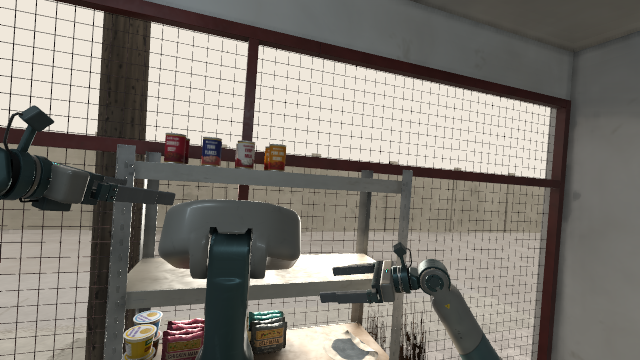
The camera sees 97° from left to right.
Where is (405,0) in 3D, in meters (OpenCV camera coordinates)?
(0.413, -0.867, 1.374)

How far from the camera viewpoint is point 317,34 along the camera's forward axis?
1.238 meters

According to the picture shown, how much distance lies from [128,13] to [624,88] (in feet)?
7.830

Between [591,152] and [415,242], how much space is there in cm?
719.0

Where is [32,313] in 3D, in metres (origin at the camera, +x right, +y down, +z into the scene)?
(-3.161, 1.468, 3.129)

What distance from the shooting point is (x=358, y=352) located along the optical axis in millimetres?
1074

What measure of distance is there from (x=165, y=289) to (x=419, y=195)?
33.660ft

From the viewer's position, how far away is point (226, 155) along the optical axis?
112.3cm

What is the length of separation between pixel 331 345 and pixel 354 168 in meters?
0.732

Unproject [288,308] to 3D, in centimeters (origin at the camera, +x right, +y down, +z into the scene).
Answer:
(-40.7, 166.0, 367.5)

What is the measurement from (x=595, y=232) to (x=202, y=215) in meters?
2.157

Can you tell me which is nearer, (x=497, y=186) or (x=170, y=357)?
(x=170, y=357)

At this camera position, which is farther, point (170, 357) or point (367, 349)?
point (367, 349)

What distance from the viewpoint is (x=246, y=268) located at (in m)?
0.275

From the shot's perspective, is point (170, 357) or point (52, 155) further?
point (52, 155)

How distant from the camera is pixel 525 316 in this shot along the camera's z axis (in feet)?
12.922

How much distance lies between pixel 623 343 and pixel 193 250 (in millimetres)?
2218

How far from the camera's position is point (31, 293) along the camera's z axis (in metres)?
3.586

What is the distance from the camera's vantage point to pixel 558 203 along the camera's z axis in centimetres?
175.8

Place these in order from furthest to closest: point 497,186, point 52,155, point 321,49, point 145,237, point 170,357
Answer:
point 497,186
point 52,155
point 321,49
point 145,237
point 170,357

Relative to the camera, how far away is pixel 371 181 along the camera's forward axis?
3.146ft

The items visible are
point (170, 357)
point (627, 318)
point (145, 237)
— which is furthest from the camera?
point (627, 318)

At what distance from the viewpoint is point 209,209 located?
281 mm
